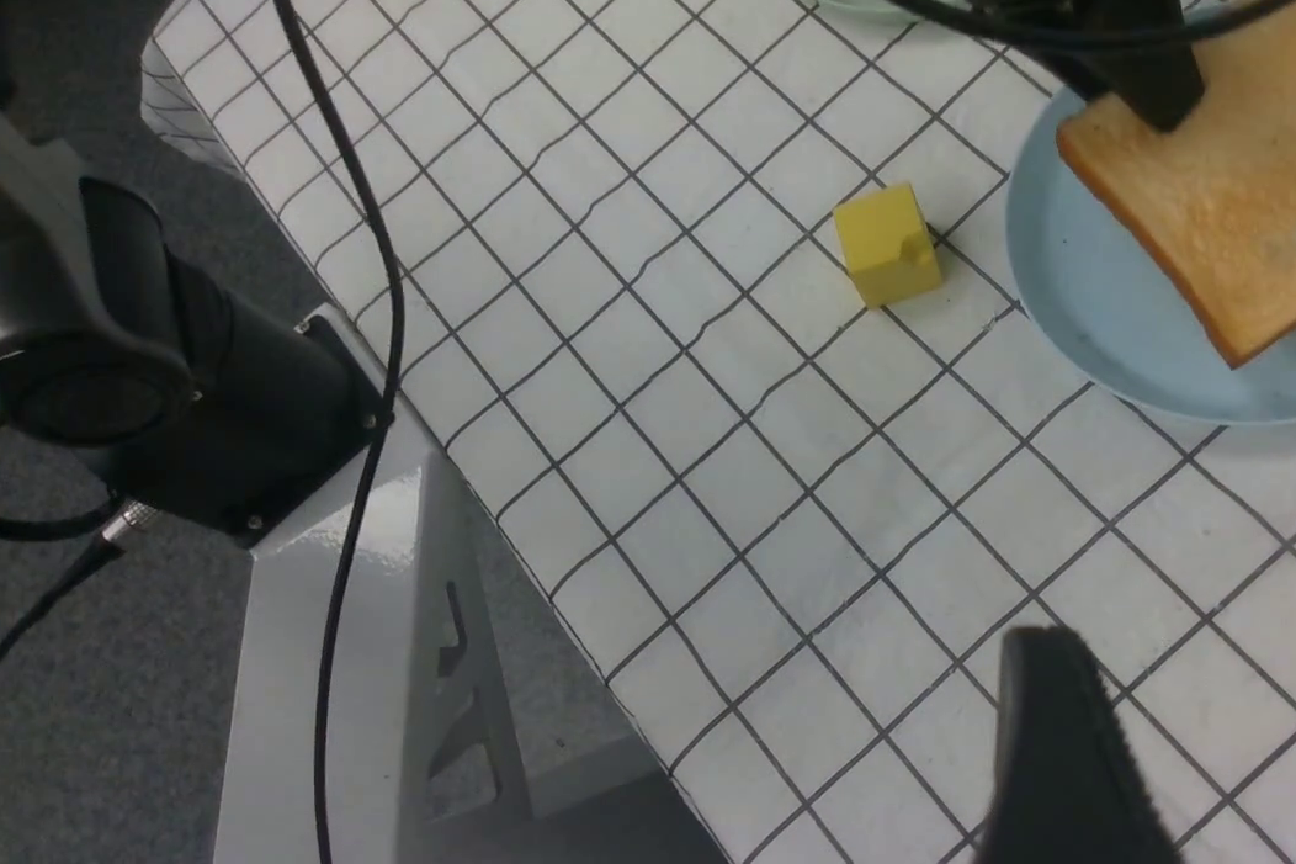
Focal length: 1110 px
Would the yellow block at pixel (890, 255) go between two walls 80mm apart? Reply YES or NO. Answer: YES
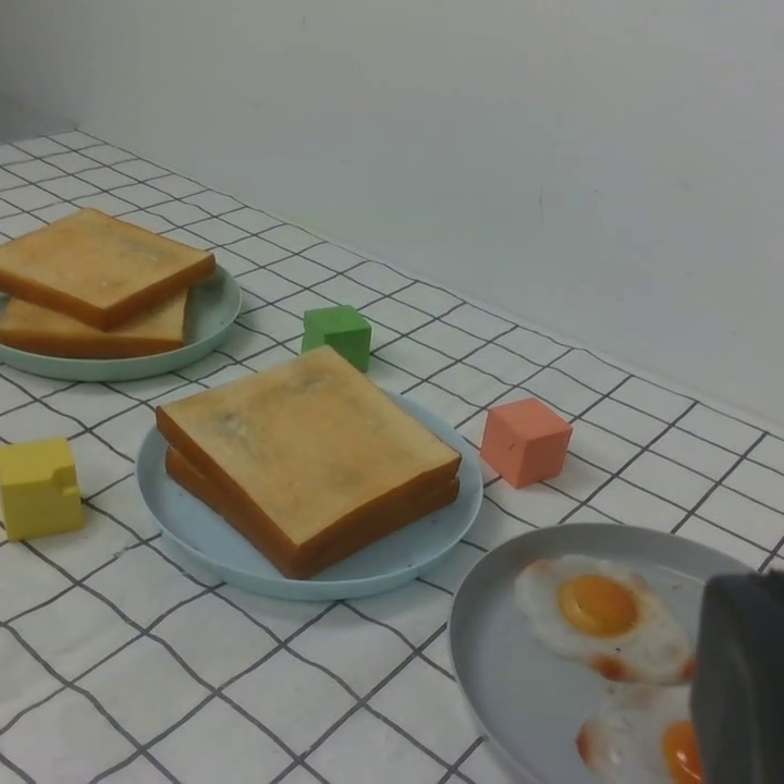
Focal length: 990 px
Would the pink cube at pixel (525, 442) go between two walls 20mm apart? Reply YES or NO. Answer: NO
